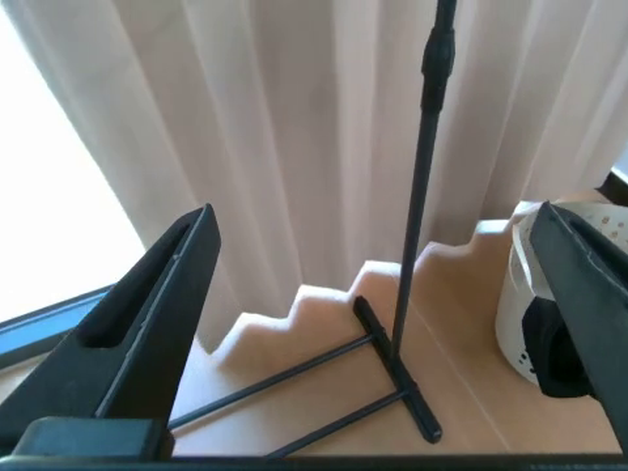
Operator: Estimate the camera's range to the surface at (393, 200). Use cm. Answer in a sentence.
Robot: From the viewpoint of this photo, the surface at (393, 200) is 105.6 centimeters away.
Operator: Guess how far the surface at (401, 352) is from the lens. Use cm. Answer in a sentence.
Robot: From where the picture was taken, the surface at (401, 352) is about 111.1 centimeters away.
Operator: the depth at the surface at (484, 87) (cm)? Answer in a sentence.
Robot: The surface at (484, 87) appears at a camera distance of 87.4 centimeters.
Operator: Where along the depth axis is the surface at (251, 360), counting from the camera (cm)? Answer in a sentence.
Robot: In this image, the depth of the surface at (251, 360) is roughly 112.8 centimeters.
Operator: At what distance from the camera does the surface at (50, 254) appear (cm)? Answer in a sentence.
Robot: From the lens, the surface at (50, 254) is about 110.1 centimeters away.
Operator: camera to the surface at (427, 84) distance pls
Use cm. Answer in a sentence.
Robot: The estimated depth of the surface at (427, 84) from the camera is 48.5 centimeters.
